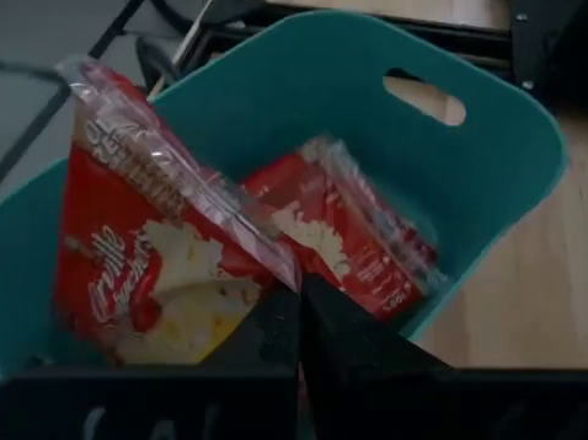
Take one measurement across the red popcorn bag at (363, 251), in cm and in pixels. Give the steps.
Actual size ~ 11.0 cm
Edge pixels: (282, 158), (410, 305)
Size in the image = sqrt((410 - 282)**2 + (305 - 158)**2) = 195 px
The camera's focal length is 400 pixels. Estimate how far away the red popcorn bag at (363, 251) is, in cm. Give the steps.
Distance from the camera = focal length * actual size / size in the image = 400 * 11.0 / 195 = 22.6 cm
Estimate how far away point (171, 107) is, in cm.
22.5
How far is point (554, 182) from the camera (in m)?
0.19
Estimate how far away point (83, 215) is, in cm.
12.2
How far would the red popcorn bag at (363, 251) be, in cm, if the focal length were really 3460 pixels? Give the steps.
Distance from the camera = focal length * actual size / size in the image = 3460 * 11.0 / 195 = 195.2 cm
